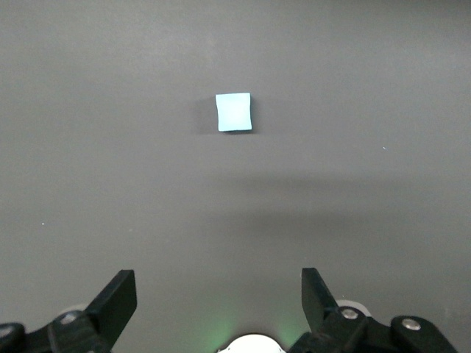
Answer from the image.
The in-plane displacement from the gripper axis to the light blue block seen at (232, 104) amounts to 1mm to the right and 160mm up.
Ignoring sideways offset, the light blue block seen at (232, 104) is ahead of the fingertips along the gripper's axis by 333mm.
